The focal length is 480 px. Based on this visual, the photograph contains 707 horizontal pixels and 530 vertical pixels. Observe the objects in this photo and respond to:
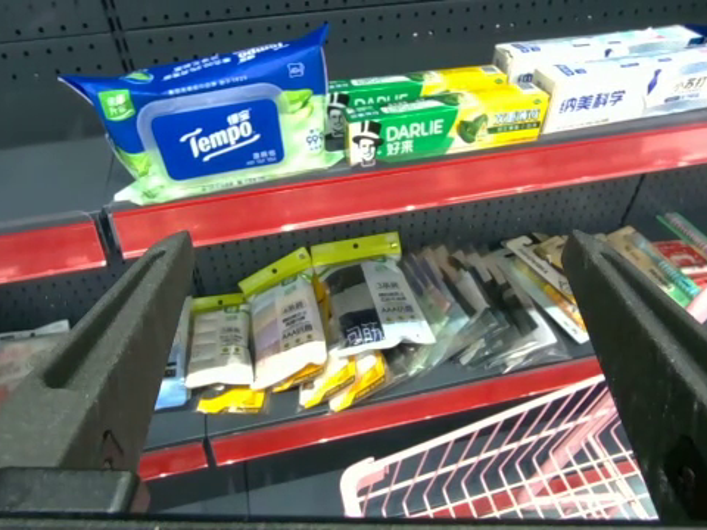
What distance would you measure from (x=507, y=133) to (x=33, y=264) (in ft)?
1.374

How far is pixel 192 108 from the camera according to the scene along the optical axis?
1.132 ft

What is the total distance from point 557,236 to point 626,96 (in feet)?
1.618

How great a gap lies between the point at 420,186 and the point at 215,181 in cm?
17.6

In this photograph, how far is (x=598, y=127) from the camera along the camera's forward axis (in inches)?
18.93

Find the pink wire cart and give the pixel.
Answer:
(532, 457)

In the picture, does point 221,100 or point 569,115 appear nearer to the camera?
point 221,100

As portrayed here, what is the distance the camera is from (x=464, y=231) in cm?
88.5

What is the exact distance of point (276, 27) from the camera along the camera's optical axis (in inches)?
23.82

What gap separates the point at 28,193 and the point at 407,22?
0.493 meters

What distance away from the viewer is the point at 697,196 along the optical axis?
1.023 m

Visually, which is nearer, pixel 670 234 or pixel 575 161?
pixel 575 161

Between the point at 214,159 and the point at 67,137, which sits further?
the point at 67,137

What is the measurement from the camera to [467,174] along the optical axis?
0.443 meters

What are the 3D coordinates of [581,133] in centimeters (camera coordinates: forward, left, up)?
(46.9, -21.5, 12.5)

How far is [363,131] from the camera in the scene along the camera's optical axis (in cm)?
40.1

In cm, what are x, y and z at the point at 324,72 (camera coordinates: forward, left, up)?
(36.8, 2.2, 14.6)

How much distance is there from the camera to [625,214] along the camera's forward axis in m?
0.995
